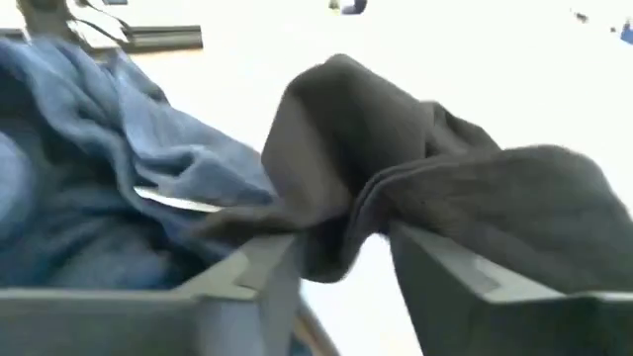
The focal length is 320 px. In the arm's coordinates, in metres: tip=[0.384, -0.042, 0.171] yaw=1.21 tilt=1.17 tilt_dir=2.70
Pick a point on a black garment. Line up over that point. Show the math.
Black garment: pixel (445, 168)
Spot straight below the gripper: (347, 233)
Error right in the picture ~ 0.018 m
Error up in the picture ~ -0.002 m
Picture right, in the arm's axes = (cos(yaw), sin(yaw)) = (cos(1.21), sin(1.21)) = (0.353, 0.936)
Picture up, in the arm's axes = (-sin(yaw), cos(yaw)) = (-0.936, 0.353)
Move = error right * picture right + error up * picture up = 0.018 * (0.353, 0.936) + (-0.002) * (-0.936, 0.353) = (0.008, 0.016) m
New position = tip + move = (0.384, -0.042) + (0.008, 0.016) = (0.392, -0.026) m
Length of the move = sqrt(0.008**2 + 0.016**2) = 0.018 m
Lined up to begin with (within 0.02 m)? 0.018 < 0.02, so yes
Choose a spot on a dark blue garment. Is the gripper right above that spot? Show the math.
Dark blue garment: pixel (100, 168)
Spot straight below the gripper: (347, 233)
Error right in the picture ~ -0.094 m
Error up in the picture ~ 0.026 m
Picture right, in the arm's axes = (cos(yaw), sin(yaw)) = (cos(1.21), sin(1.21)) = (0.353, 0.936)
Picture up, in the arm's axes = (-sin(yaw), cos(yaw)) = (-0.936, 0.353)
Move = error right * picture right + error up * picture up = -0.094 * (0.353, 0.936) + 0.026 * (-0.936, 0.353) = (-0.058, -0.079) m
New position = tip + move = (0.384, -0.042) + (-0.058, -0.079) = (0.326, -0.121) m
Length of the move = sqrt((-0.058)**2 + (-0.079)**2) = 0.098 m
Lined up (within 0.02 m)? 0.098 >= 0.02, so no
